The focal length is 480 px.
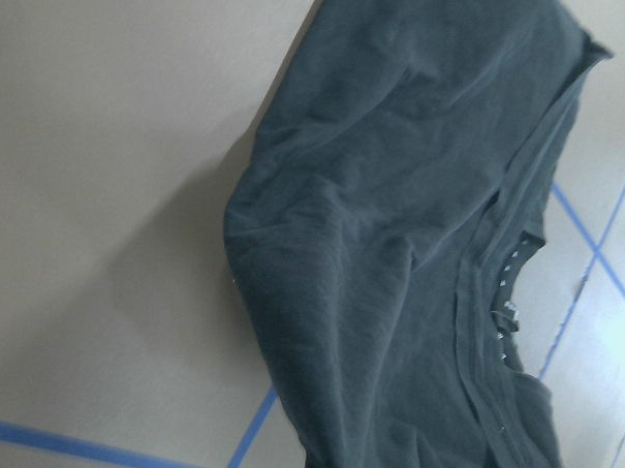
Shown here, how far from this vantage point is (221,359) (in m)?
0.328

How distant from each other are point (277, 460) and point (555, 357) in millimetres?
363

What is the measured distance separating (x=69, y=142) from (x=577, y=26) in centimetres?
46.6

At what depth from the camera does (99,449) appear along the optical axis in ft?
0.916

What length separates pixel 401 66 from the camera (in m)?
0.347

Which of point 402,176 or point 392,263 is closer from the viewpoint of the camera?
point 392,263

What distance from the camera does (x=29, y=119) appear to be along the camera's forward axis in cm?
24.1

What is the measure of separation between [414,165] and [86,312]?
0.245m

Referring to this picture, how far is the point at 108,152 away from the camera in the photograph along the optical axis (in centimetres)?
26.5

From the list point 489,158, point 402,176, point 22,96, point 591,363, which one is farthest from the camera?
point 591,363

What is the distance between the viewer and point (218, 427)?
33.7 cm

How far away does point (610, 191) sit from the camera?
583 millimetres

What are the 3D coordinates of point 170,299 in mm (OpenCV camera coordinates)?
(-89, 41, 301)

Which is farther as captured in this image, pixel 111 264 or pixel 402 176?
pixel 402 176

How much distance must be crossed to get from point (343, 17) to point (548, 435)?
433 millimetres

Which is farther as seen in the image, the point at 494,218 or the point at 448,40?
the point at 494,218

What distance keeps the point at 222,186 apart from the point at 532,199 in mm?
310

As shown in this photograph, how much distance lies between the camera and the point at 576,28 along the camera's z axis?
0.464 meters

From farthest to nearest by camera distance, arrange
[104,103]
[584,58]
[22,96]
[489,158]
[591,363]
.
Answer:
[591,363] > [584,58] > [489,158] > [104,103] > [22,96]

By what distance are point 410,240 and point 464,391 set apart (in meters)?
0.171

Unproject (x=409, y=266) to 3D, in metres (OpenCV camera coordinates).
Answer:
(0.067, 0.022, 0.334)

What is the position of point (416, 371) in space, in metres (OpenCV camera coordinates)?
(0.089, 0.117, 0.407)

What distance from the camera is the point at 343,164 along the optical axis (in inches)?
12.77
